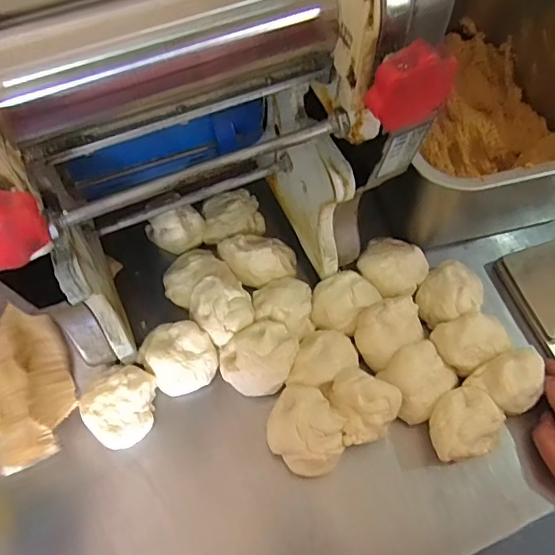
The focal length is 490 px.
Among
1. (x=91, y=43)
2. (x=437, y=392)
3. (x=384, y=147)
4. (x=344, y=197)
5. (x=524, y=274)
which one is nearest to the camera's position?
(x=91, y=43)

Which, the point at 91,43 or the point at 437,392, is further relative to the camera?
the point at 437,392

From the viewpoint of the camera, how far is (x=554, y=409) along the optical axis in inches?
17.78

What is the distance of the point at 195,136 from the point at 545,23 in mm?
430

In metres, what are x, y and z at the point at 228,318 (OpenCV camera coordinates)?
(-0.047, 0.040, 0.473)

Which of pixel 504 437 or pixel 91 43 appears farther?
pixel 504 437

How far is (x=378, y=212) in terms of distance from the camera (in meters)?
0.59

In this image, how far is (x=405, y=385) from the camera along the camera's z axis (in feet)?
1.48

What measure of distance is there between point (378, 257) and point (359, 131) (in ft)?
0.73

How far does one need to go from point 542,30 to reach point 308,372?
476 millimetres

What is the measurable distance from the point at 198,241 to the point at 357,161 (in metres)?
0.22

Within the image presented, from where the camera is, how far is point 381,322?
473 mm

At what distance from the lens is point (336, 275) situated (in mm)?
499

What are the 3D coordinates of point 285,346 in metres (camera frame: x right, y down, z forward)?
(0.007, 0.065, 0.461)

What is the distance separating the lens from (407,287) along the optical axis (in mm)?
511

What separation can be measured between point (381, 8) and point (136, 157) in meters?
0.26

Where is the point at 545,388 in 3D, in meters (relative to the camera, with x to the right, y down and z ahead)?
(0.249, 0.103, 0.458)

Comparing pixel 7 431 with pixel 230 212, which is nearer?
pixel 7 431

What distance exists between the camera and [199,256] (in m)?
0.51

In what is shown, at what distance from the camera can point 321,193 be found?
16.41 inches

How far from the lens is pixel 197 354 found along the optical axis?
18.31 inches

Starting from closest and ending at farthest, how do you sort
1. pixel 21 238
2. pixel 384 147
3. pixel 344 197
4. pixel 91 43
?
pixel 21 238 → pixel 91 43 → pixel 384 147 → pixel 344 197

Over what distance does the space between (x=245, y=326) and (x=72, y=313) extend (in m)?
0.15
